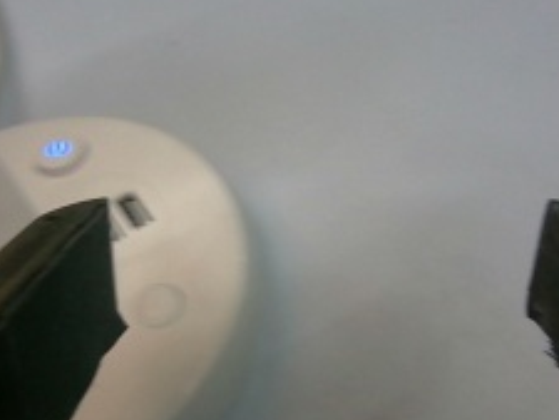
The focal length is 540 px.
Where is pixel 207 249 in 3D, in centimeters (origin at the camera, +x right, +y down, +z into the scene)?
(-1.9, 1.0, 14.2)

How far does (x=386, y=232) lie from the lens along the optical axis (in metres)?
0.176

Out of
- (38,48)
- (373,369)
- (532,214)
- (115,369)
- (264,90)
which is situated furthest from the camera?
(38,48)

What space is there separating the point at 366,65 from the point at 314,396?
5.39 inches

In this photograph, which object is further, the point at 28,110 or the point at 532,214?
the point at 28,110

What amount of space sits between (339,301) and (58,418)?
100 mm

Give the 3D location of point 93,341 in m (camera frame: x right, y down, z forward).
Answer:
(-0.031, 0.022, 0.088)

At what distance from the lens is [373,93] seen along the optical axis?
21.4 cm

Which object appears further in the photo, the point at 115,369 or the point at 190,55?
the point at 190,55

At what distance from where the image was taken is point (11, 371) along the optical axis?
6.5 centimetres

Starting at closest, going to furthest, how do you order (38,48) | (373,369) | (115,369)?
(115,369) < (373,369) < (38,48)

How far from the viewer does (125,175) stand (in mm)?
157

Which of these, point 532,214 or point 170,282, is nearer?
point 170,282

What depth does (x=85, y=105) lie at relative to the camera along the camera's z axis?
0.719ft

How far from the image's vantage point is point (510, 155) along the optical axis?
191 millimetres

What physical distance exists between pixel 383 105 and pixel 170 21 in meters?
0.110

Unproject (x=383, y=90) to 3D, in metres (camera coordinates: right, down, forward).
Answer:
(0.041, -0.047, 0.214)

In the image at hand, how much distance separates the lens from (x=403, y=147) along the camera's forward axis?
19.6cm

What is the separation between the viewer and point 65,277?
0.258 ft

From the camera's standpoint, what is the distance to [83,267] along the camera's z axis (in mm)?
85

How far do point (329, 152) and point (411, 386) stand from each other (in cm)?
8.7

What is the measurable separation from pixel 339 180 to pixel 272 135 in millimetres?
33

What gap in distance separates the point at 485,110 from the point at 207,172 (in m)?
0.113
